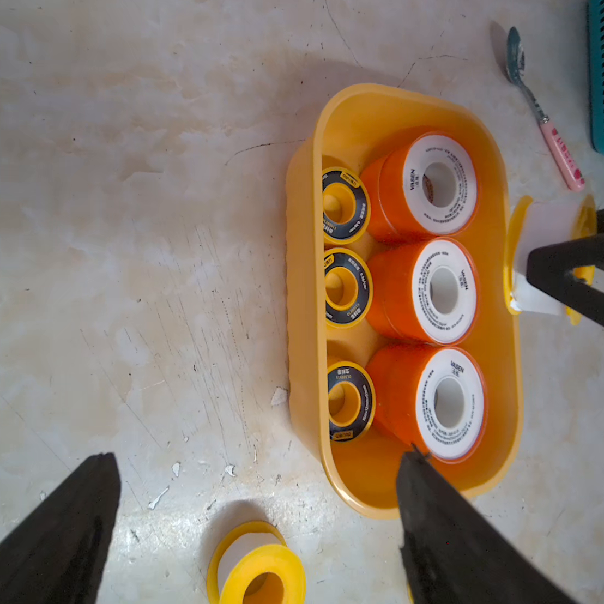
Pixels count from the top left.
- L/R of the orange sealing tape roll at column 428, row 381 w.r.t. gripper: right
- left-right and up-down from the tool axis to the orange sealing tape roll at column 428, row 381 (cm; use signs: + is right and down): 12, 8
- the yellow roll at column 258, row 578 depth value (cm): 23
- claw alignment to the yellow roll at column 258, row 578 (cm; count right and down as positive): 1, 18
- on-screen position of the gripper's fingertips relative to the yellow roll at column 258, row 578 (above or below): above
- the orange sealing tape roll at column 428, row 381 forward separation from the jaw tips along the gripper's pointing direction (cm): 12
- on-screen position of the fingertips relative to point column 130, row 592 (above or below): above
